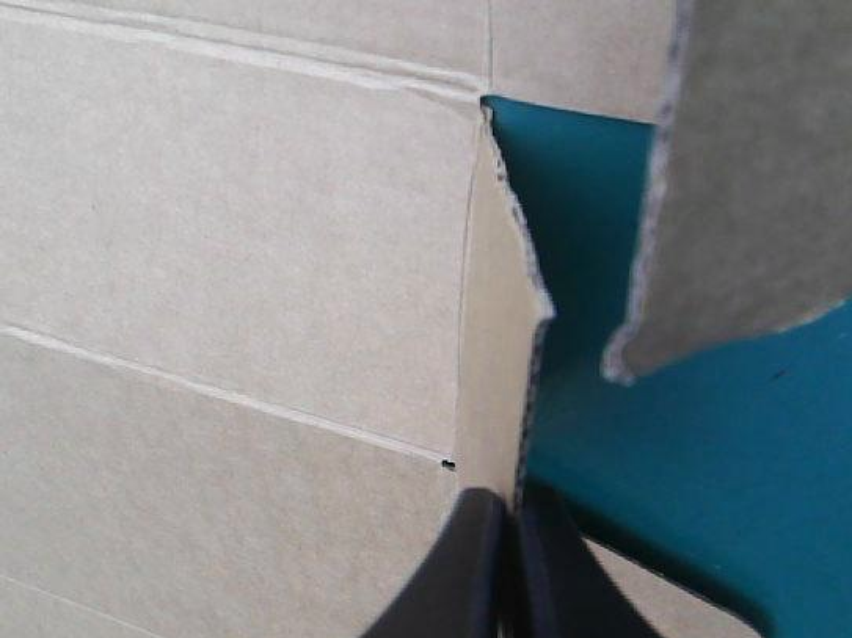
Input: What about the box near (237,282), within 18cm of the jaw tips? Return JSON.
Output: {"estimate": true}
